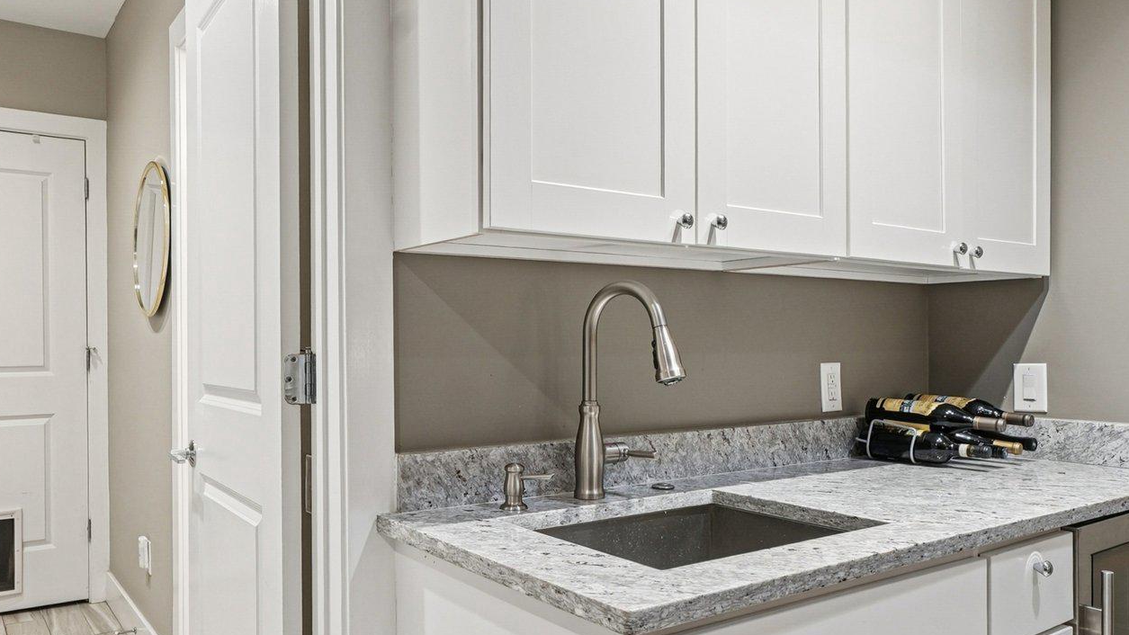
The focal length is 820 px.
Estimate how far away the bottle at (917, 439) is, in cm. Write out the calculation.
Edges: (855, 436), (994, 456)
Actual size ≈ 35.0 cm
Apparent size = √((994 - 855)² + (456 - 436)²) = 140 px
Distance = focal length × actual size / apparent size = 820 × 35.0 / 140 = 205.0 cm
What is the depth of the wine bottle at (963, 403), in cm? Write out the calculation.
Edges: (914, 392), (1028, 426)
Actual size ≈ 30.0 cm
Apparent size = √((1028 - 914)² + (426 - 392)²) = 119 px
Distance = focal length × actual size / apparent size = 820 × 30.0 / 119 = 206.7 cm
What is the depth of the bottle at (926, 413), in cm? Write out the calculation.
Edges: (865, 408), (1002, 417)
Actual size ≈ 33.0 cm
Apparent size = √((1002 - 865)² + (417 - 408)²) = 137 px
Distance = focal length × actual size / apparent size = 820 × 33.0 / 137 = 197.5 cm
